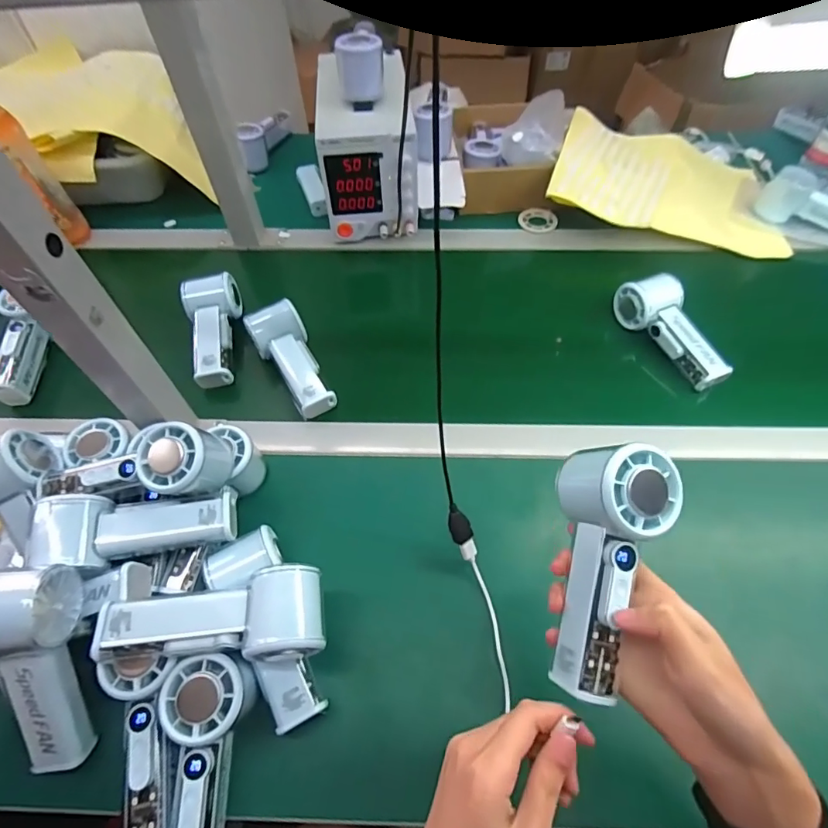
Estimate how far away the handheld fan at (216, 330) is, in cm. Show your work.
Edges: (207, 276), (225, 386)
Physical size ≈ 13.5 cm
Size in the image = √((225 − 207)² + (386 − 276)²) = 111 px
Focal length ≈ 470 px
Depth = focal length × physical size ÷ size in the image = 470 × 13.5 ÷ 111 = 57.2 cm
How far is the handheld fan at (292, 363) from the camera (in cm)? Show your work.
Edges: (266, 307), (320, 415)
Physical size ≈ 13.9 cm
Size in the image = √((320 − 266)² + (415 − 307)²) = 121 px
Depth = focal length × physical size ÷ size in the image = 470 × 13.9 ÷ 121 = 54.0 cm
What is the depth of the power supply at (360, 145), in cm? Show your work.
Edges: (334, 53), (344, 242)
Physical size ≈ 27.5 cm
Size in the image = √((344 − 334)² + (242 − 53)²) = 189 px
Depth = focal length × physical size ÷ size in the image = 470 × 27.5 ÷ 189 = 68.4 cm
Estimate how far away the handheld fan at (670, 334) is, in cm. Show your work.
Edges: (636, 281), (703, 390)
Physical size ≈ 15.1 cm
Size in the image = √((703 − 636)² + (390 − 281)²) = 128 px
Depth = focal length × physical size ÷ size in the image = 470 × 15.1 ÷ 128 = 55.4 cm
